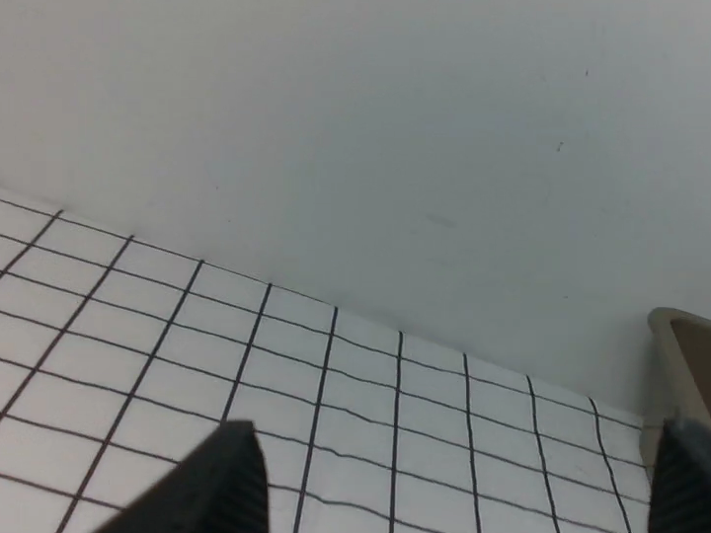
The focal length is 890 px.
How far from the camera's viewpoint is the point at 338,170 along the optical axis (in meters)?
0.554

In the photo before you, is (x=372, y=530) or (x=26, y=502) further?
(x=372, y=530)

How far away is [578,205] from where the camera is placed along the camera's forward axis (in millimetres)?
543

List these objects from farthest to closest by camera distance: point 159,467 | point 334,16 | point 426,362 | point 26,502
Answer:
point 426,362 > point 334,16 > point 159,467 > point 26,502

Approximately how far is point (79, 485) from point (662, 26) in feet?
1.246

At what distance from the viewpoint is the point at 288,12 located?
0.508 metres

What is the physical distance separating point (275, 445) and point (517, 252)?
0.203 metres

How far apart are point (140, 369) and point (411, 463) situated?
0.498 ft

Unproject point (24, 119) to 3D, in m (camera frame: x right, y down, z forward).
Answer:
(-0.199, -0.089, 0.564)

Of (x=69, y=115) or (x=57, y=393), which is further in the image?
(x=69, y=115)

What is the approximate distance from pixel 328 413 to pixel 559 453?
15.2cm

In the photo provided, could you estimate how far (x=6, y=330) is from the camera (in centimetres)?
47.2

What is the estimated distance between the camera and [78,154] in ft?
1.874

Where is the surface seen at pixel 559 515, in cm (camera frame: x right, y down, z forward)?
(11.3, 13.9, 48.9)

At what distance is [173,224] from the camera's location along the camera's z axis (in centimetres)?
58.9

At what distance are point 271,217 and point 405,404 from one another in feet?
0.485

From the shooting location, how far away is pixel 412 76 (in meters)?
0.517

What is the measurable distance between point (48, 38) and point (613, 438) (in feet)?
1.404

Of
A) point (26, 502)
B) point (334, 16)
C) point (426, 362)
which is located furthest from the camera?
point (426, 362)

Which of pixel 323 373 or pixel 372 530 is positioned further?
pixel 323 373

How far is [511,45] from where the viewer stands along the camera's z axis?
0.502 metres

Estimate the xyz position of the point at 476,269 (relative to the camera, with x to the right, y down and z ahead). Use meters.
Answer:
(0.078, 0.002, 0.574)

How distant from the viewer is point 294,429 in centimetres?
48.0
